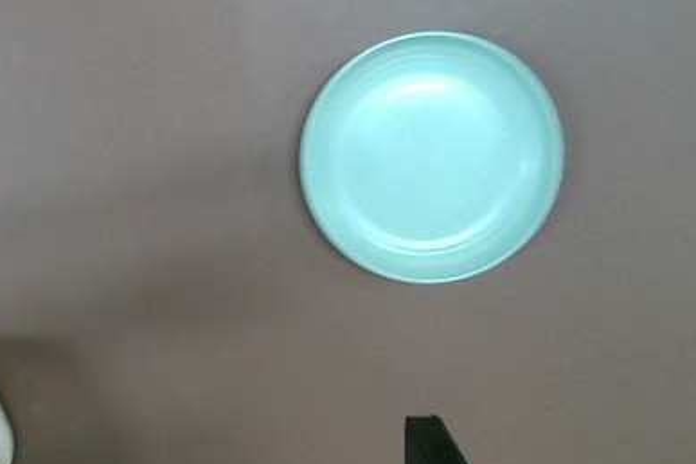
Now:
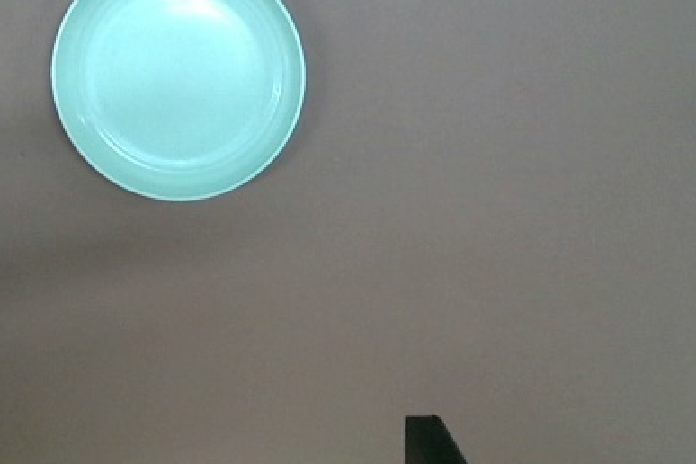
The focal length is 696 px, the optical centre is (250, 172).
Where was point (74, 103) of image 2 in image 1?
[323, 187]
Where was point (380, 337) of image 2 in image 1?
[641, 429]
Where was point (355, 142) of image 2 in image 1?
[610, 219]
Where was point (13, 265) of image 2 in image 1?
[254, 348]
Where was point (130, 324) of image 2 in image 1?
[370, 410]
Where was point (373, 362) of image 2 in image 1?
[634, 457]
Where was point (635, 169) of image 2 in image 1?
out of view
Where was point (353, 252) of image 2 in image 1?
[609, 336]
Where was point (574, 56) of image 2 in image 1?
out of view
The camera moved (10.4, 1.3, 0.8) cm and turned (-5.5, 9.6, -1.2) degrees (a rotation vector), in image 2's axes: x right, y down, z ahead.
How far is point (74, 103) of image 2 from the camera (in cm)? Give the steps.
In image 1: (323, 187)
Lens distortion: small
Corrected for the turn = (323, 187) rotated by (5.5, -9.6, 1.2) degrees = (206, 120)
Parallax in x = 206 - 74 = 132 px
Pixels from centre = 206 - 250 = -44 px
Depth = (focal length * move right - pixels from centre * move ahead) / parallax = (696 * 10.4 - (-44) * 0.8) / 132 = (7238.4 - (-35.2)) / 132 = 7273.6 / 132 = 55.1 cm
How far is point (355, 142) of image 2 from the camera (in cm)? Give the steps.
In image 1: (610, 219)
Lens distortion: small
Corrected for the turn = (610, 219) rotated by (5.5, -9.6, 1.2) degrees = (472, 157)
Parallax in x = 472 - 355 = 117 px
Pixels from centre = 472 - 250 = 222 px
Depth = (focal length * move right - pixels from centre * move ahead) / parallax = (696 * 10.4 - 222 * 0.8) / 117 = (7238.4 - 177.6) / 117 = 7060.8 / 117 = 60.3 cm
